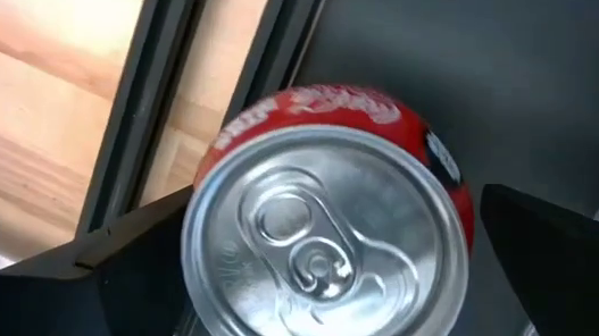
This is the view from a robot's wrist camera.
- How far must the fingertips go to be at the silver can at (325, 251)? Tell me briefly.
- Close to 3.9cm.
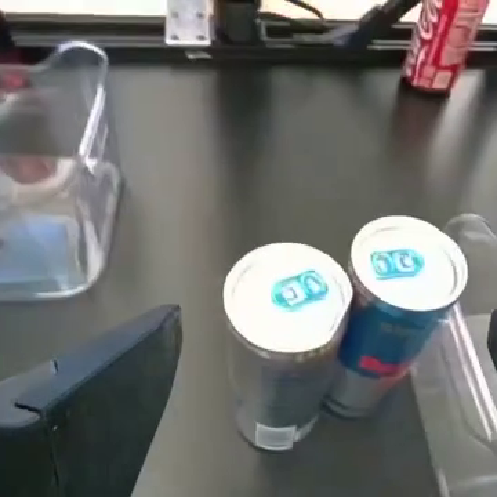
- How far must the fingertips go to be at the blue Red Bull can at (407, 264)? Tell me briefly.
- Close to 9.8cm.
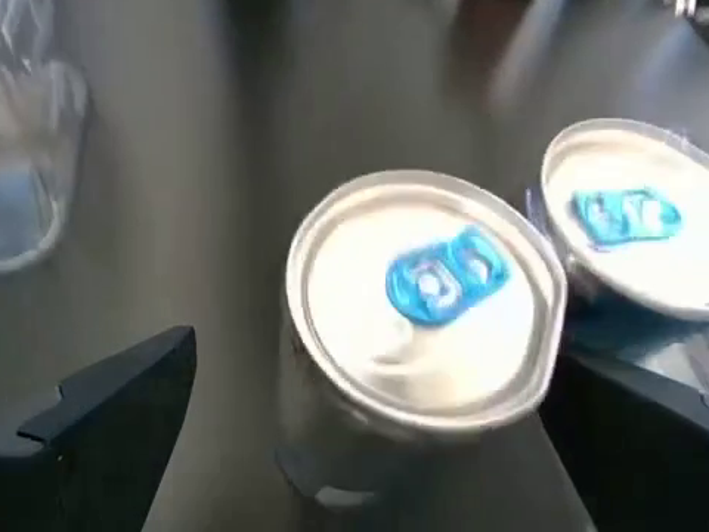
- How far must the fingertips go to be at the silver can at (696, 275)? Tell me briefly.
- Close to 7.1cm.
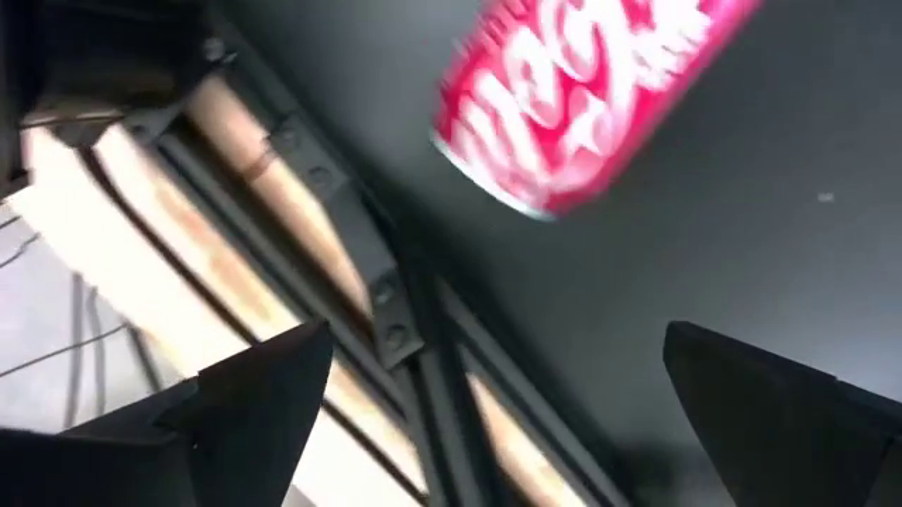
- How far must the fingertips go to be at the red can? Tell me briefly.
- Close to 8.2cm.
